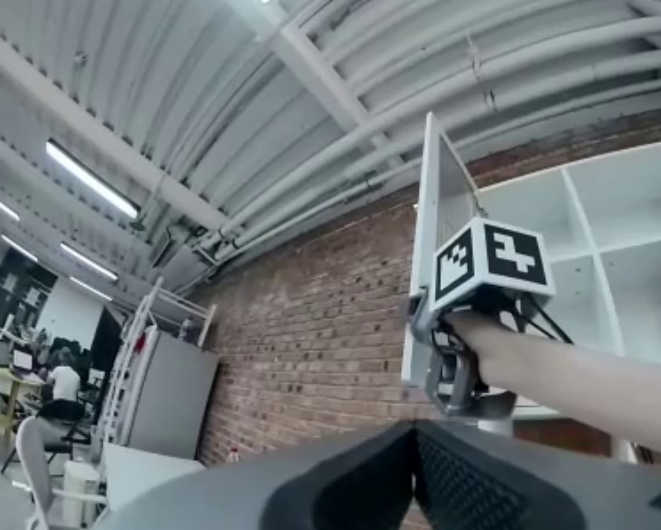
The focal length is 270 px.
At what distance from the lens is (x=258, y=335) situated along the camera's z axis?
1951 mm

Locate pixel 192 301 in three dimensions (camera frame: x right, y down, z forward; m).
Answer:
(-2.066, 0.507, 3.998)

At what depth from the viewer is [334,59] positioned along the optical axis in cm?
143.4

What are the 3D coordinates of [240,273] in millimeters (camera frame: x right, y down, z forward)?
(-958, 78, 2935)

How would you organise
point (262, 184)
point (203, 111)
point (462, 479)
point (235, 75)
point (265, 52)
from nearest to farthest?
point (462, 479), point (265, 52), point (235, 75), point (203, 111), point (262, 184)

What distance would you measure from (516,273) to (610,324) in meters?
0.424

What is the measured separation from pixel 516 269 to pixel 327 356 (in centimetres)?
124.2

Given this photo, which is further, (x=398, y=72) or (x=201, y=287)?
(x=201, y=287)

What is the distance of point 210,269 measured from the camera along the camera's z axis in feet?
11.187

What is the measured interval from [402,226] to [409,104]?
2.080 ft

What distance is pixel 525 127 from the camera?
41.70 inches

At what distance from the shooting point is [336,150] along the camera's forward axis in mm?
1509

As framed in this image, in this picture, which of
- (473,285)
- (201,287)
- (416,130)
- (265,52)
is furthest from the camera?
(201,287)

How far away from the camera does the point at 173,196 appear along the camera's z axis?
2.734 metres

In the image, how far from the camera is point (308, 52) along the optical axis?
133.3 cm

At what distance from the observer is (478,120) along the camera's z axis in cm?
108.2

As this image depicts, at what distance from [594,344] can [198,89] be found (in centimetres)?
266.0

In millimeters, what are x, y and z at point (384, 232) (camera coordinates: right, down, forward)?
(304, -192, 1521)

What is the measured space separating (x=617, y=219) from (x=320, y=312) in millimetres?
1454

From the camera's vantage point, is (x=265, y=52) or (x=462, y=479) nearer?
(x=462, y=479)

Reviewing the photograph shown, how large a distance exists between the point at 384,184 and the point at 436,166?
116.6 cm

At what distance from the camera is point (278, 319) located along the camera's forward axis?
185.5 cm

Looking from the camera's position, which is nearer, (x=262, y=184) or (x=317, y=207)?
(x=317, y=207)
